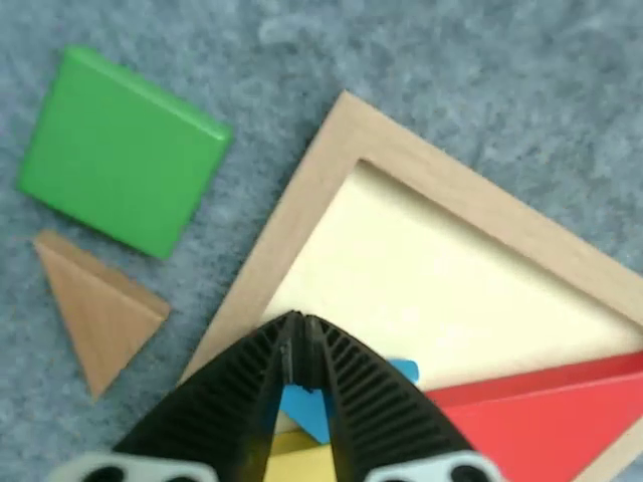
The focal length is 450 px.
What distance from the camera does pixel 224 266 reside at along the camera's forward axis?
0.384 feet

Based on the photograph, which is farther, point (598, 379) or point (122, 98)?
point (598, 379)

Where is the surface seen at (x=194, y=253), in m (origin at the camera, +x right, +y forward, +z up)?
(-0.036, 0.116, -0.003)

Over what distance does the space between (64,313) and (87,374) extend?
0.73 inches

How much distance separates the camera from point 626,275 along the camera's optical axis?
0.358 ft

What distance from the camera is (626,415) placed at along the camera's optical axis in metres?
0.123

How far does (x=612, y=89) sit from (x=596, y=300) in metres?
0.052

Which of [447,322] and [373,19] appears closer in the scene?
[373,19]

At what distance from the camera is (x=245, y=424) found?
0.084 m

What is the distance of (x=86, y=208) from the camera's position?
0.331ft

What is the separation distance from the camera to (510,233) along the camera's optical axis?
0.105 meters

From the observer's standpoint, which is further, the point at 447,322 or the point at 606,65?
the point at 447,322

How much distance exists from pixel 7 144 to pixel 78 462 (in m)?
0.076

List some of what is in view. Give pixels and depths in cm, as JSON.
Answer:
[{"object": "tray", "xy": [300, 190], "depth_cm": 10.0}]

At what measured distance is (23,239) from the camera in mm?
114

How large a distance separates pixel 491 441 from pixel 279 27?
11.8 centimetres

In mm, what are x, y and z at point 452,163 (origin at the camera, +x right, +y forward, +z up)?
(26, 98, 17)

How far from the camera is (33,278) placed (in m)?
0.118
